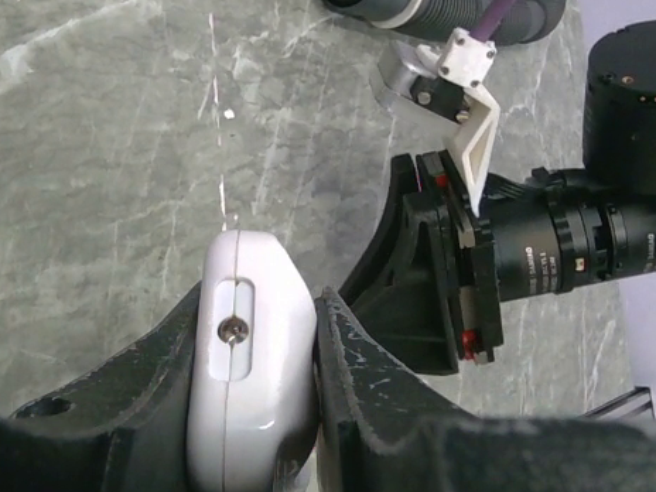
### Length of the straight line joining the surface at (x=634, y=231) and the surface at (x=160, y=283)?
228 mm

### Need depth of the surface at (x=634, y=231) from the camera.
285 mm

### Of the two, the surface at (x=653, y=250) and the surface at (x=30, y=488), which is closest to the camera?
the surface at (x=30, y=488)

### between the surface at (x=178, y=105) and the surface at (x=50, y=260) which is further from camera
the surface at (x=178, y=105)

### What depth does the camera see the surface at (x=183, y=154) at?
328 mm

